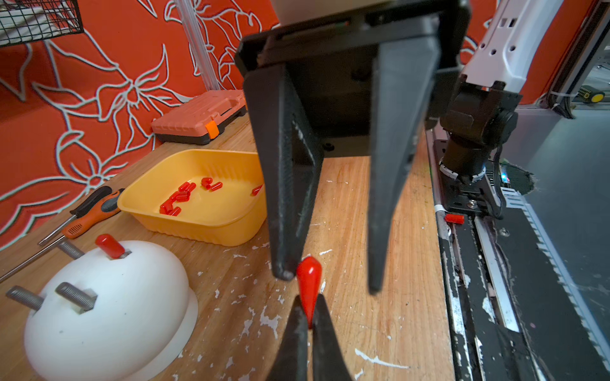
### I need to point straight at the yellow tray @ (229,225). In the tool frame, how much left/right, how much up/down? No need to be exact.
left: 11 centimetres, down: 9 centimetres

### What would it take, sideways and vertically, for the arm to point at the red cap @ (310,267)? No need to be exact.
right: 0 centimetres, up: 2 centimetres

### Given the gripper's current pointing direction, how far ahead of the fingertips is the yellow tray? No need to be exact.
around 17 centimetres

